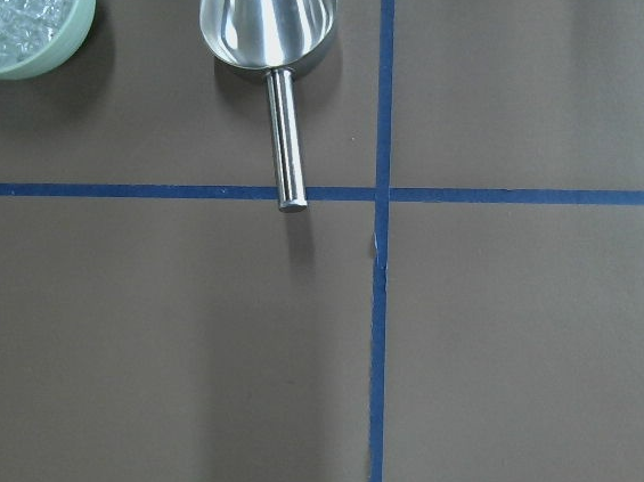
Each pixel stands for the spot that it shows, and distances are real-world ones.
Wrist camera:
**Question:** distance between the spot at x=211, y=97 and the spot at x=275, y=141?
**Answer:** around 0.090 meters

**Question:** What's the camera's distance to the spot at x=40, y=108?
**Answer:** around 0.416 meters

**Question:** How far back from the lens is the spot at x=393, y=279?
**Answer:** around 0.383 meters

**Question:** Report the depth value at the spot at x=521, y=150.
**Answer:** around 0.379 meters

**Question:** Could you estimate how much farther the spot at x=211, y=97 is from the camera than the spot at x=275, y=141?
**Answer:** around 0.057 meters

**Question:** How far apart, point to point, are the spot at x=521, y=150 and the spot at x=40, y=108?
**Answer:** around 0.370 meters

